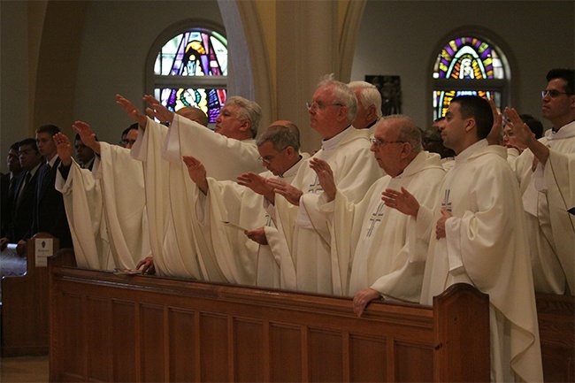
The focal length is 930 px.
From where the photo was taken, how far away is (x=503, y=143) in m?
6.02

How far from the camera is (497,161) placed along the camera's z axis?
13.5ft

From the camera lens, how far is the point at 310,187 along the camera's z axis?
17.6 feet

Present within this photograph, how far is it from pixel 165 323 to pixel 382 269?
4.86 ft

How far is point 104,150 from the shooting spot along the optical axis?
6590 mm

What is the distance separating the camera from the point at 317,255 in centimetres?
509

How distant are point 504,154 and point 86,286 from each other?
3093 mm

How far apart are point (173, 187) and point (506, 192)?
240 cm

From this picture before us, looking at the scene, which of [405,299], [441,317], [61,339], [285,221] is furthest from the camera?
[61,339]

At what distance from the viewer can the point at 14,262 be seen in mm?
8258

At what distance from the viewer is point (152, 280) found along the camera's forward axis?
18.3ft

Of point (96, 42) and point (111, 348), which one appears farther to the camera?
point (96, 42)

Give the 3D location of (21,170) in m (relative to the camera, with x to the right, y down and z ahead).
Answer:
(-2.87, -0.23, 10.09)

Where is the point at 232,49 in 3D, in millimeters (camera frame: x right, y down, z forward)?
(-532, -1362, 8992)

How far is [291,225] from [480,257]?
1527 mm

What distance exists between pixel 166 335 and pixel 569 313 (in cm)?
227

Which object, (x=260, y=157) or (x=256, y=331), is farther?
(x=260, y=157)

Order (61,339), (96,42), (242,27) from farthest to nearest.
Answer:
(96,42) > (242,27) > (61,339)

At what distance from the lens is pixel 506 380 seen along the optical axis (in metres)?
4.01

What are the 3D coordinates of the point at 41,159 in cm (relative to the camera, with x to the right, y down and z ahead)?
(-249, -32, 945)

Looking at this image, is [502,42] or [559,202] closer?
[559,202]

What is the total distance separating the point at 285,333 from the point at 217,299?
22.5 inches

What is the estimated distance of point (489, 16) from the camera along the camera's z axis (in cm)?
1488
